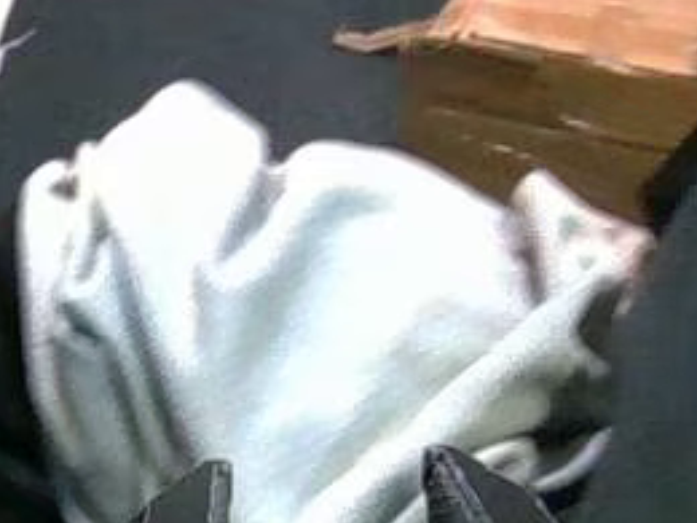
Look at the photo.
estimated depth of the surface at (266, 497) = 0.176 m
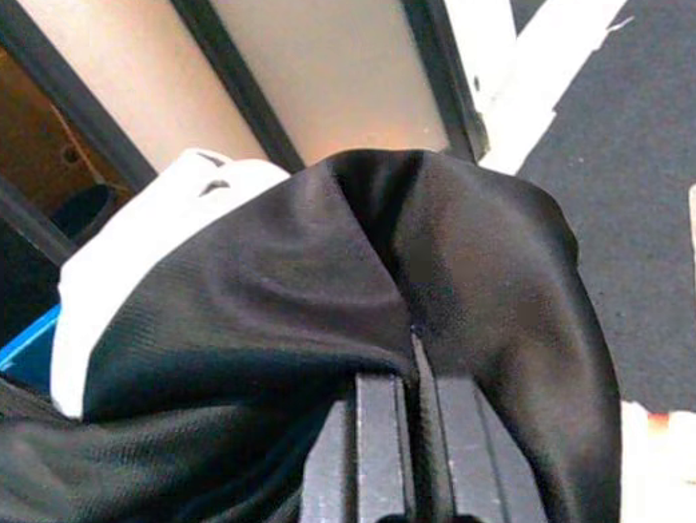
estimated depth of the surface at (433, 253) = 0.129 m
